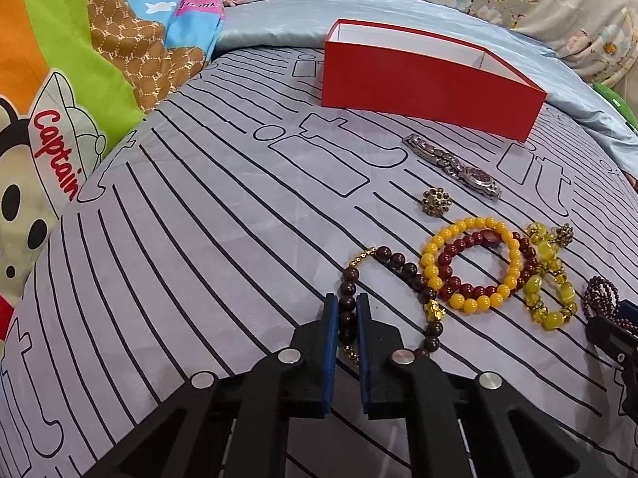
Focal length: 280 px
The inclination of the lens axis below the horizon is 53 deg.
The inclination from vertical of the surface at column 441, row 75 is 1 deg.
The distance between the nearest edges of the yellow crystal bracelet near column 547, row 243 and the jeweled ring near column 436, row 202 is 5.8 cm.
